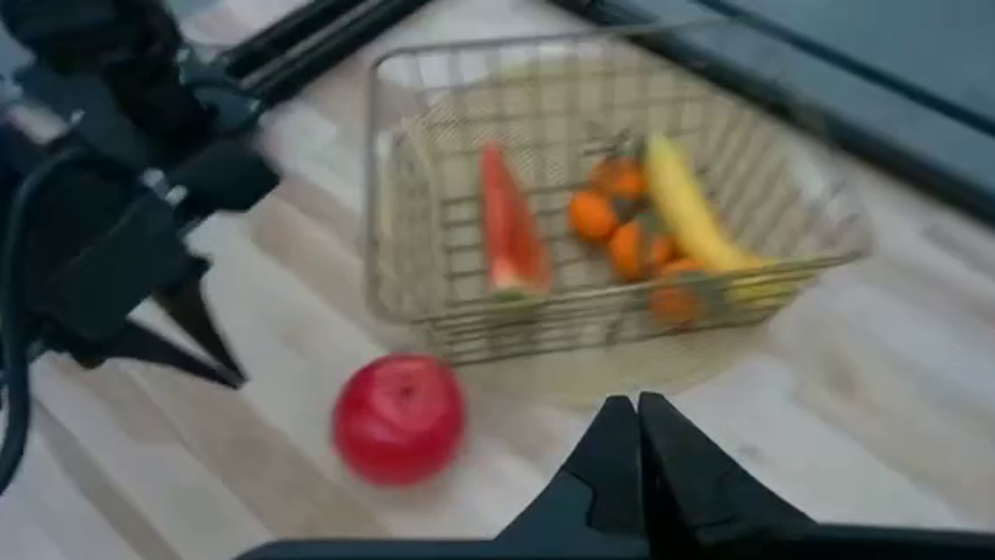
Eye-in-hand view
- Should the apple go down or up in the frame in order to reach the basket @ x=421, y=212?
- Up
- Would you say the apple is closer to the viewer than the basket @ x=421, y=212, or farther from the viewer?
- Closer
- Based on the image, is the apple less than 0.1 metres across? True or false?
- True
